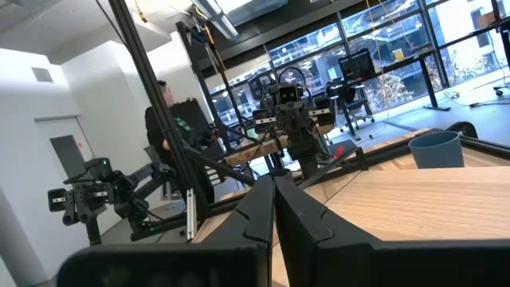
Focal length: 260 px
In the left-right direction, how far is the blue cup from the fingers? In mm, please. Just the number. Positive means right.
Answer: 300
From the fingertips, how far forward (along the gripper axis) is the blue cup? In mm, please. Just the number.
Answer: 313
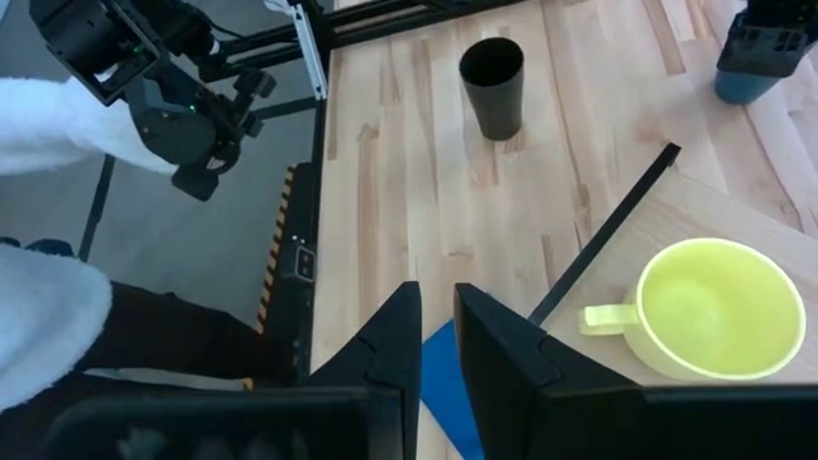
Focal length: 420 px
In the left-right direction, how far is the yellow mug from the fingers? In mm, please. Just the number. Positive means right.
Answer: 218
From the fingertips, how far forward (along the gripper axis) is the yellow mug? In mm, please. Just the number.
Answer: 173
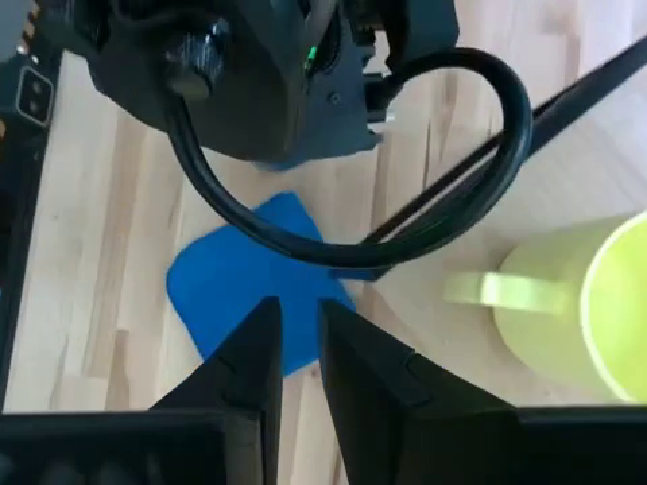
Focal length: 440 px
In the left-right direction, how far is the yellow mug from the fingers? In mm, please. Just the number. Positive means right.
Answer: 172
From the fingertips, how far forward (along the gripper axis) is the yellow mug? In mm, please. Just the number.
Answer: 112
